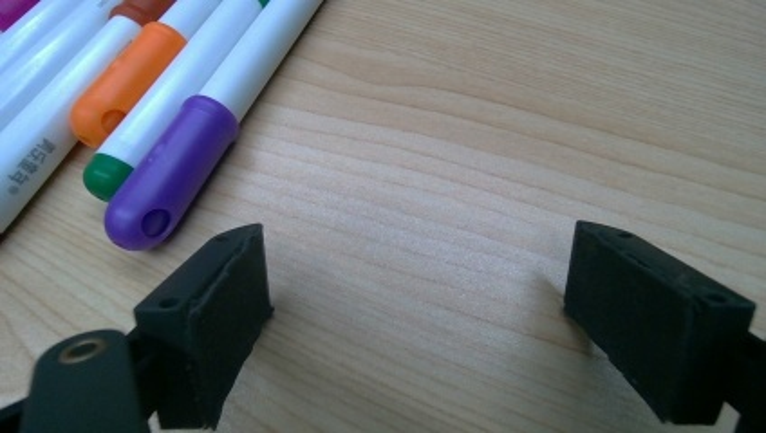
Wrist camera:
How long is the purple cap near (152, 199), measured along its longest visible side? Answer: approx. 46 mm
